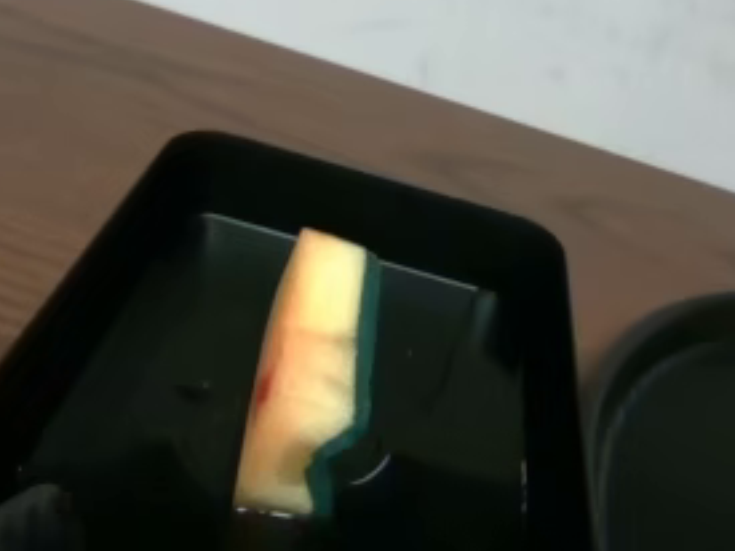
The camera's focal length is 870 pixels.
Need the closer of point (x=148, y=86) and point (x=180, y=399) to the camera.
Point (x=180, y=399).
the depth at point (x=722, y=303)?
44.2 cm.
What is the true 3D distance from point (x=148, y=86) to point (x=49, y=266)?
18.8 cm.
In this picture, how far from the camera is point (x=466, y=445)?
34.6 cm.
